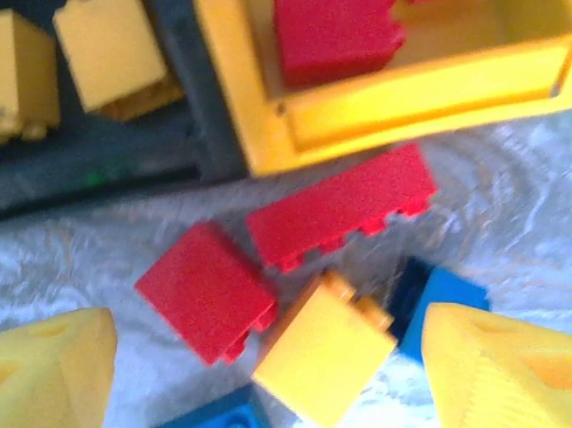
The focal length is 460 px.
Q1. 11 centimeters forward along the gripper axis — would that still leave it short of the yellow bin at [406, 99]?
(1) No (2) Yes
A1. (1)

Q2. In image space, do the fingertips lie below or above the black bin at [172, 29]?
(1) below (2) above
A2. (1)

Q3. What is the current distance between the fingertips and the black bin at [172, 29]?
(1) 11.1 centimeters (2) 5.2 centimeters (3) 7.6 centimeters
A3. (3)

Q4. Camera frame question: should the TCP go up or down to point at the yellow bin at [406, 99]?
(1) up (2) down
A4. (1)

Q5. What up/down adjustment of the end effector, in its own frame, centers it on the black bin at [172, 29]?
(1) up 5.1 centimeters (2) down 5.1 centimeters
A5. (1)

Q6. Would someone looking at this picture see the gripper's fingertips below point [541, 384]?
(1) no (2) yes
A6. (1)

